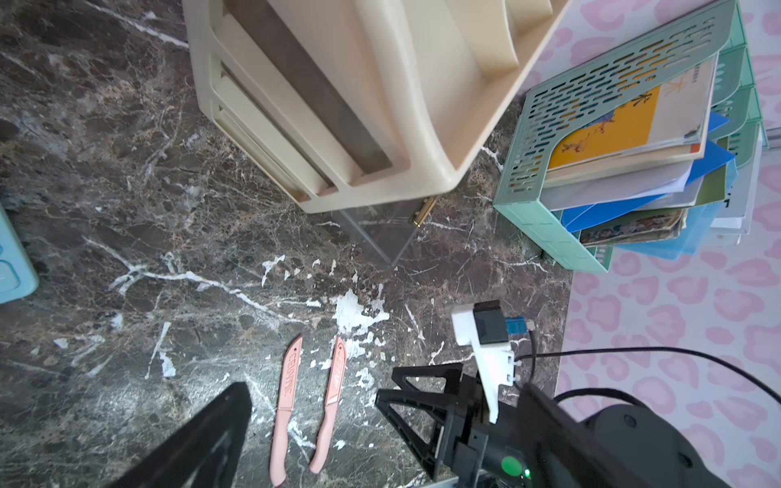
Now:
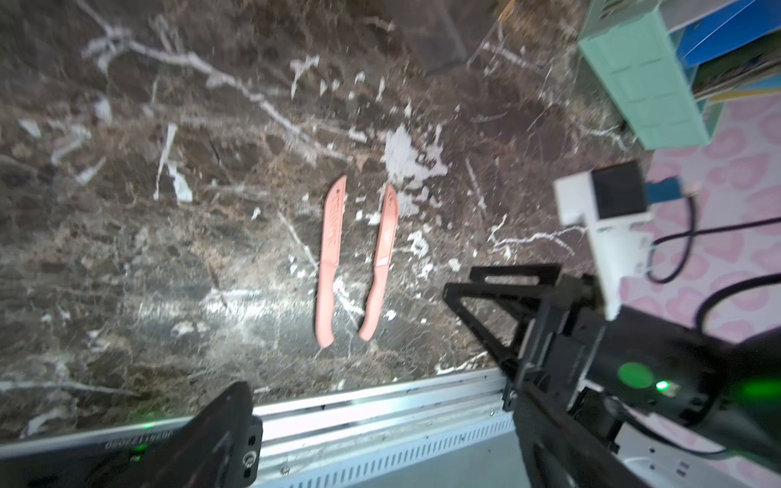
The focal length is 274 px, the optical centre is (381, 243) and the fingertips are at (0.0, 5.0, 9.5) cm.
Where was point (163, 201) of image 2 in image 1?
[151, 379]
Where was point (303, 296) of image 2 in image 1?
[261, 439]
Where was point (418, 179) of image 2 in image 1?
[364, 327]
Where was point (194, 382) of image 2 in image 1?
out of view
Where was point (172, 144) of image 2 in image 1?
[165, 336]
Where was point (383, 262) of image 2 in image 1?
[332, 401]
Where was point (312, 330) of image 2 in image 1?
[267, 469]
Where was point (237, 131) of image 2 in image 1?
[217, 317]
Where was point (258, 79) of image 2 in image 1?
[236, 279]
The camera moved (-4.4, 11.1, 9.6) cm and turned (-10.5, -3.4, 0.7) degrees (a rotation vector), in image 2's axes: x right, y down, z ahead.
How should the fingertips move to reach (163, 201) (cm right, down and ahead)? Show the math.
In image 1: (151, 379)
Lens distortion: small, but non-square pixels can throw off triangulation
Estimated depth ≈ 21.7 cm
Right of the camera = (x - centre x) · depth / focal length = (163 - 381) · 21.7 / 274 = -17.3 cm
Down from the camera = (y - centre y) · depth / focal length = (201 - 243) · 21.7 / 274 = -3.3 cm
From the fingertips = (right, down, depth) - fingertips = (-17.3, -3.3, 21.7) - (0.0, 5.0, 9.5) = (-17.3, -8.3, 12.2) cm
Is that point where the fingertips would close? no
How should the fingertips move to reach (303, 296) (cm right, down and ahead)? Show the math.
In image 1: (261, 439)
Lens distortion: small, but non-square pixels can throw off triangulation
Estimated depth ≈ 28.4 cm
Right of the camera ≈ -8.1 cm
Down from the camera ≈ 5.2 cm
From the fingertips = (right, down, depth) - fingertips = (-8.1, 5.2, 28.4) - (0.0, 5.0, 9.5) = (-8.1, 0.2, 18.9) cm
Is that point where the fingertips would close? no
